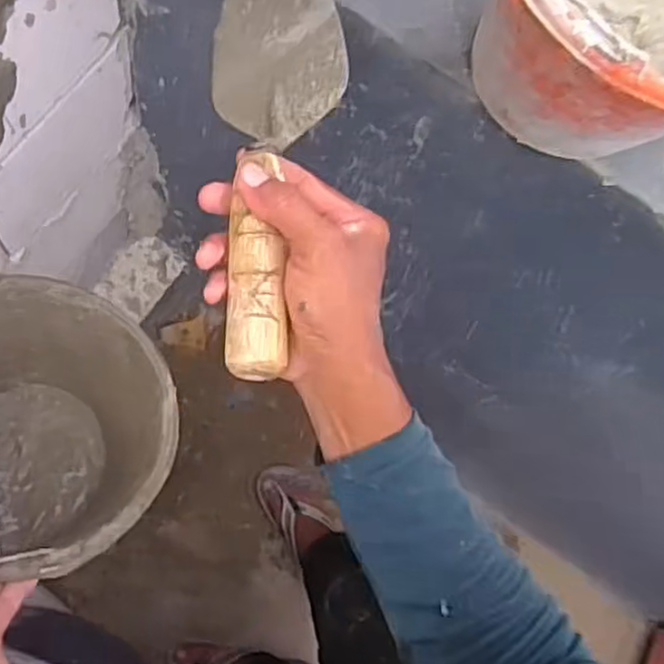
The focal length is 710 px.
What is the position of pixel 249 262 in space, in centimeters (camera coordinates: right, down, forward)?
(-4.7, -3.9, 38.7)

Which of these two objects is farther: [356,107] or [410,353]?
[410,353]

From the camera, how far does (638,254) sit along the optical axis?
670 millimetres

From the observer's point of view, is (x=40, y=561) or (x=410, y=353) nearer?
(x=40, y=561)

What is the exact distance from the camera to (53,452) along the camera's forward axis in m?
0.654

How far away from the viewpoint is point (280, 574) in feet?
4.645

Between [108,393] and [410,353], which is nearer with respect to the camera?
[108,393]

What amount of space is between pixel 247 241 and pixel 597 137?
1.000 ft

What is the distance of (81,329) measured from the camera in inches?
25.12

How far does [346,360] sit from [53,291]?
0.348 meters

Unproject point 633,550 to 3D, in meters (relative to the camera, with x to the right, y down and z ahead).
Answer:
(0.429, 0.315, 1.217)

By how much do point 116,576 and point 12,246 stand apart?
2.435 feet

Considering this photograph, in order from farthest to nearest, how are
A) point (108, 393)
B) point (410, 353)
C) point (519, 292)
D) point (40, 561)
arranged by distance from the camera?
1. point (410, 353)
2. point (519, 292)
3. point (108, 393)
4. point (40, 561)

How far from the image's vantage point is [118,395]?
63.7cm

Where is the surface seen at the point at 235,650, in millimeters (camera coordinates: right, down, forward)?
(-188, 575, 1356)

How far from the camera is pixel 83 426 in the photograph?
664 mm

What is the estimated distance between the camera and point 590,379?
89.8 cm

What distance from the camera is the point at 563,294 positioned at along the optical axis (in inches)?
31.20

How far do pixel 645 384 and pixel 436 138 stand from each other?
36.3cm

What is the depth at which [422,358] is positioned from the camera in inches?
42.18

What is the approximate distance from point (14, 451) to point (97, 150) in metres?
0.440

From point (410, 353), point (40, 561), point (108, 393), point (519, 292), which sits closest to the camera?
point (40, 561)

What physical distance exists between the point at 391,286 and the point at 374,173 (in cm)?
23.0
